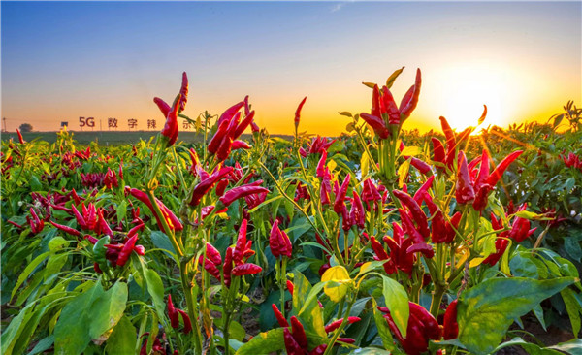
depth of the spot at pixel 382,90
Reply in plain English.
The estimated depth of the spot at pixel 382,90 from the camera is 735 millimeters.
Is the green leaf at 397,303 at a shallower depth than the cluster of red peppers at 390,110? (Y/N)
Y.
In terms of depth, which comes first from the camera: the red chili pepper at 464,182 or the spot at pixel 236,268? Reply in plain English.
Comparing how far the red chili pepper at 464,182 and the spot at pixel 236,268 are from the camera, the nearer is the red chili pepper at 464,182.
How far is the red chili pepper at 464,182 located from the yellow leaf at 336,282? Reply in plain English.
The distance from the red chili pepper at 464,182 to the yellow leaf at 336,282 is 215 millimeters.
